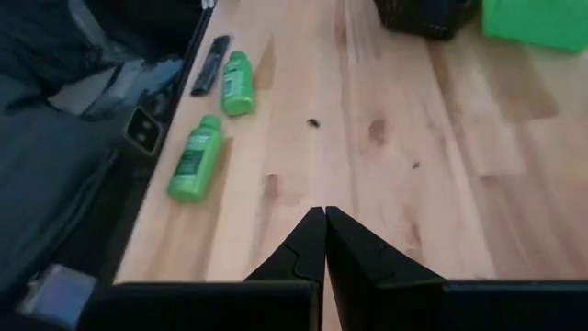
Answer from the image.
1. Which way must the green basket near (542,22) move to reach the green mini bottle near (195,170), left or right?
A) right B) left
B
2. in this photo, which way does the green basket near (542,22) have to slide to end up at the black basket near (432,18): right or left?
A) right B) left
B
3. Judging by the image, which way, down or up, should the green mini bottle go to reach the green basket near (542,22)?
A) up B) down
A
